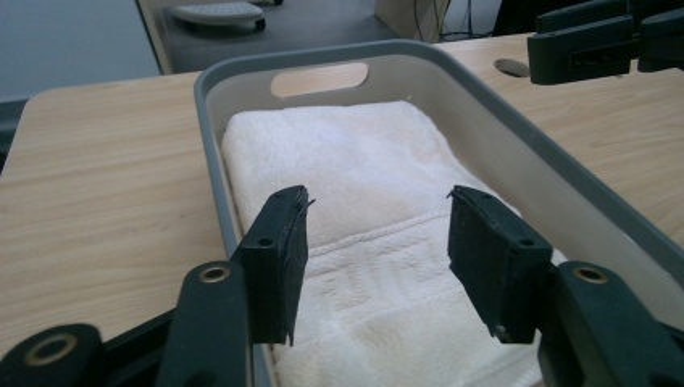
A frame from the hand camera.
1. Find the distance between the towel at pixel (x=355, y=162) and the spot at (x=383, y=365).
approximately 11.6 centimeters
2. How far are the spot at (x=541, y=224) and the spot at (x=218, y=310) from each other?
approximately 22.3 centimeters
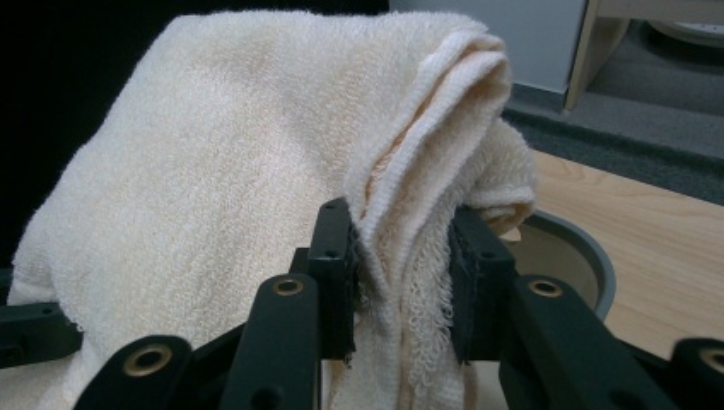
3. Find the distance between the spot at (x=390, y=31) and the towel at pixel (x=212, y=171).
approximately 6.3 centimeters
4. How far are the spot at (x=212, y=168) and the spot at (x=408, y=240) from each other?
approximately 6.3 centimeters
